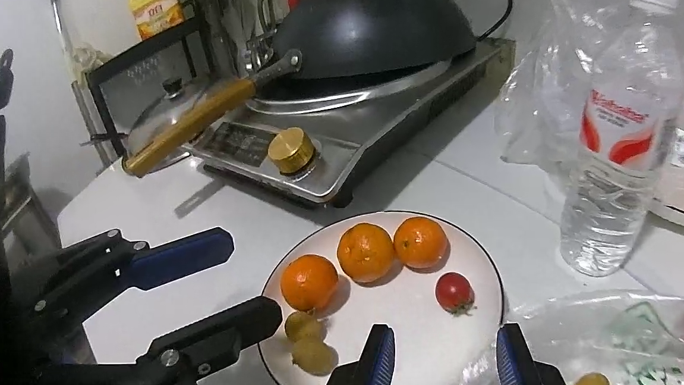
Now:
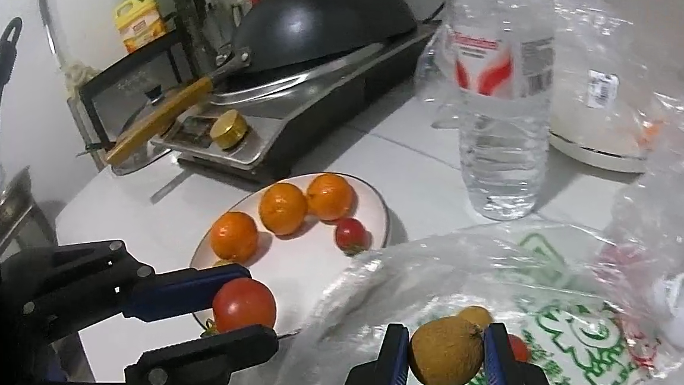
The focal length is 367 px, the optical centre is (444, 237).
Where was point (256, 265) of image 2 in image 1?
[335, 315]
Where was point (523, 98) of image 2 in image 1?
[650, 171]
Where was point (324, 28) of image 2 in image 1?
[386, 40]
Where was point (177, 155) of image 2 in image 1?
[200, 160]
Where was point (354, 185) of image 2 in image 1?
[447, 231]
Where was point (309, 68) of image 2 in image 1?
[371, 84]
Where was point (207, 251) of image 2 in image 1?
[276, 294]
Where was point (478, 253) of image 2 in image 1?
[591, 320]
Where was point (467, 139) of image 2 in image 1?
[575, 194]
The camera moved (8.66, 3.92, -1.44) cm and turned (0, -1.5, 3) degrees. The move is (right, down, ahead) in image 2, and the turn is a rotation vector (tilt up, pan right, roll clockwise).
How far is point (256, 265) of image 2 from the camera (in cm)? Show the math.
In image 1: (335, 315)
Lens distortion: too large to triangulate
Depth by eye ≈ 28.1 cm
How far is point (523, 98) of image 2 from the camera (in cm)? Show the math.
In image 1: (650, 171)
Lens distortion: too large to triangulate
Depth by eye ≈ 22.2 cm
